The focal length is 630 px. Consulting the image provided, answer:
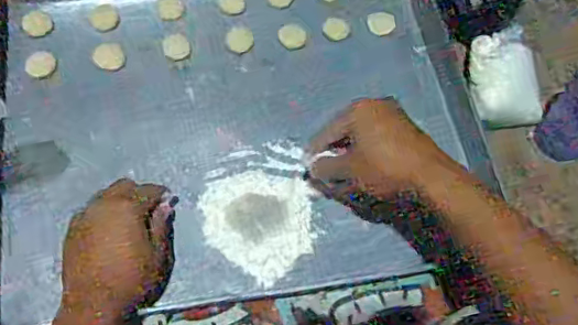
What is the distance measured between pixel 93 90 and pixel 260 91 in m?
0.19

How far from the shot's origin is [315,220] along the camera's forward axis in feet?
2.15

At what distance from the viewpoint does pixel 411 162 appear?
0.65 metres

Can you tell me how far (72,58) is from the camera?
718 millimetres

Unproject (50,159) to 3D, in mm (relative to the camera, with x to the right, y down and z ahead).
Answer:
(-256, -3, 662)

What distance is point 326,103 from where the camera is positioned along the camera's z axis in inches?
28.46

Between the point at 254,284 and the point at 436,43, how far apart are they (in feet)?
1.16

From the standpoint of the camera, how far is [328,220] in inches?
25.87

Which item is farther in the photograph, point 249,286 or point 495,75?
point 495,75

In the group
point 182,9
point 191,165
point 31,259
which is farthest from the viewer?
point 182,9

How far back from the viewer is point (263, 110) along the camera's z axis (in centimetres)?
71.4

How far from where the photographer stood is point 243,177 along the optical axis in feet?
2.20

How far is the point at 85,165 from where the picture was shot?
66.8cm

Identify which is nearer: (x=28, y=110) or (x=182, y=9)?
(x=28, y=110)

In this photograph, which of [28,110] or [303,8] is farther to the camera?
[303,8]

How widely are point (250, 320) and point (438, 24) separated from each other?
1.328 feet

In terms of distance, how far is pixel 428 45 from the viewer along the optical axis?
745mm

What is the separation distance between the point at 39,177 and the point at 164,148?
134 millimetres

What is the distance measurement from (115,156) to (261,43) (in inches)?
8.70

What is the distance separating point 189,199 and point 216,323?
0.426ft

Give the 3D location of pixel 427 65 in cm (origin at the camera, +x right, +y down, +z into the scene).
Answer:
(16.2, -11.4, 73.6)

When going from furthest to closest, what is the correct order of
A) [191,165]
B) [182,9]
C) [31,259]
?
1. [182,9]
2. [191,165]
3. [31,259]

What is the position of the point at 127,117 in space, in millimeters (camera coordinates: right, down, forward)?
(-184, -51, 704)
